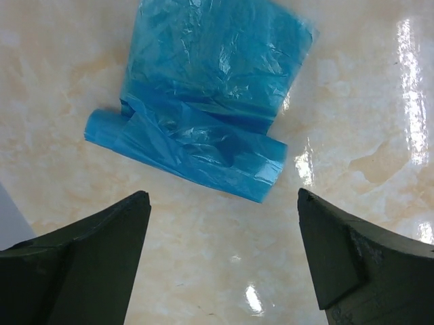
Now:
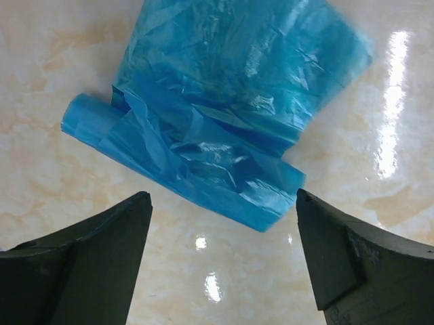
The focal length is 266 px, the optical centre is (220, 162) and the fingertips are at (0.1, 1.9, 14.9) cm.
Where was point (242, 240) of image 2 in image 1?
[249, 218]
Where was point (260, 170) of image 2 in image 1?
[245, 145]
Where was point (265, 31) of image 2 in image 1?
[229, 33]
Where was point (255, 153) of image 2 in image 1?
[238, 131]
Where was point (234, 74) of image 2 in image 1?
[212, 71]
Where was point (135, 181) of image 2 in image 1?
[148, 176]
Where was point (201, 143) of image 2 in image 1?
[191, 129]
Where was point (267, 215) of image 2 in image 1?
[260, 185]
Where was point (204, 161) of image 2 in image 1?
[196, 143]
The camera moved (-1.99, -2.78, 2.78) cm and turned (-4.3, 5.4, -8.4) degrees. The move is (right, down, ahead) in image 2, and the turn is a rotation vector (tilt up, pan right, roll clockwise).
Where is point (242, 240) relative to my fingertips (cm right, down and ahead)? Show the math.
Same point in image 1: (249, 218)
Lens distortion: small
With the camera's turn undone = (249, 218) rotated by (4.3, -5.4, 8.4) degrees = (217, 199)
Disparity in y = 199 - 240 = -41 px
Pixels from centre = 199 - 162 = 37 px
Depth = (focal length * move down - pixels from centre * move ahead) / disparity = (266 * (-2.78) - 37 * 2.78) / (-41) = (-739.48 - 102.86) / (-41) = -842.34 / (-41) = 20.5 cm
Right of the camera = (x - centre x) * depth / focal length = (242 - 220) * 20.5 / 266 = 1.7 cm
Down from the camera = (y - centre y) * depth / focal length = (240 - 162) * 20.5 / 266 = 6.0 cm
Offset = (right, down, depth) - fingertips = (1.7, 6.0, 20.5) - (0.1, 1.9, 14.9) = (1.6, 4.1, 5.6) cm
Between the fingers? no
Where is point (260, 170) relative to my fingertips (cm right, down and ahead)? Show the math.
Same point in image 1: (245, 145)
Lens distortion: small
With the camera's turn undone = (245, 145) rotated by (4.3, -5.4, 8.4) degrees = (224, 127)
Disparity in y = 127 - 170 = -43 px
Pixels from centre = 127 - 162 = -35 px
Depth = (focal length * move down - pixels from centre * move ahead) / disparity = (266 * (-2.78) - (-35) * 2.78) / (-43) = (-739.48 - (-97.3)) / (-43) = -642.18 / (-43) = 14.9 cm
Right of the camera = (x - centre x) * depth / focal length = (260 - 220) * 14.9 / 266 = 2.2 cm
Down from the camera = (y - centre y) * depth / focal length = (170 - 162) * 14.9 / 266 = 0.4 cm
Offset = (right, down, depth) - fingertips = (2.2, 0.4, 14.9) - (0.1, 1.9, 14.9) = (2.1, -1.5, 0.0) cm
Between the fingers? maybe
